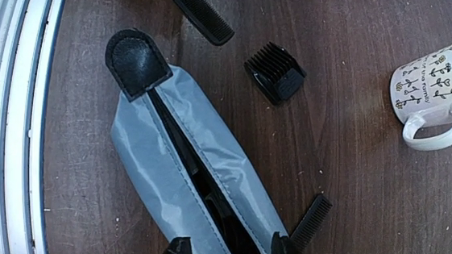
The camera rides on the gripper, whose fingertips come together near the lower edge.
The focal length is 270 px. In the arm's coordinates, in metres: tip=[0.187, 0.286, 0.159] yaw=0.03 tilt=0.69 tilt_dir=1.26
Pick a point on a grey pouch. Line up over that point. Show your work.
Grey pouch: at (193, 176)
Where the gripper would land: (203, 219)
Offset right in the image ≈ -0.005 m
Offset up in the image ≈ 0.025 m
Image right, in the arm's axes = (cos(yaw), sin(yaw)) = (cos(0.03), sin(0.03)) = (1.000, 0.030)
Image up, in the arm's axes = (-sin(yaw), cos(yaw)) = (-0.030, 1.000)
Move = offset right * image right + offset up * image up = -0.005 * (1.000, 0.030) + 0.025 * (-0.030, 1.000) = (-0.006, 0.025) m
Goal = tip + move = (0.187, 0.286) + (-0.006, 0.025) = (0.181, 0.311) m
Distance to move = sqrt((-0.006)^2 + 0.025^2) = 0.026 m
Lined up already (within 0.02 m)? 0.026 >= 0.02, so no
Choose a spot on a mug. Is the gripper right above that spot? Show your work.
Mug: at (435, 90)
Where the gripper would land: (203, 219)
Offset right in the image ≈ 0.250 m
Offset up in the image ≈ 0.096 m
Image right, in the arm's axes = (cos(yaw), sin(yaw)) = (cos(0.03), sin(0.03)) = (1.000, 0.030)
Image up, in the arm's axes = (-sin(yaw), cos(yaw)) = (-0.030, 1.000)
Move = offset right * image right + offset up * image up = 0.250 * (1.000, 0.030) + 0.096 * (-0.030, 1.000) = (0.247, 0.104) m
Goal = tip + move = (0.187, 0.286) + (0.247, 0.104) = (0.434, 0.390) m
Distance to move = sqrt(0.247^2 + 0.104^2) = 0.268 m
Lined up (within 0.02 m)? 0.268 >= 0.02, so no
